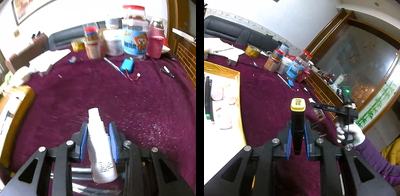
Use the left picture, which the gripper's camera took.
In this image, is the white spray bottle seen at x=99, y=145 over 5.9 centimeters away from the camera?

yes

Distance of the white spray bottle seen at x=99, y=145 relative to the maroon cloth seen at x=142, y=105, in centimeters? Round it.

16

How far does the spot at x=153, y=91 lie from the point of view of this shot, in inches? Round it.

9

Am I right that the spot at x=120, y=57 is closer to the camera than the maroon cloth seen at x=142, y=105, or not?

no

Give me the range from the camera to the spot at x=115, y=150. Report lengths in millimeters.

68

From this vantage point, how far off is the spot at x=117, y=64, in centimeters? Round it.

32

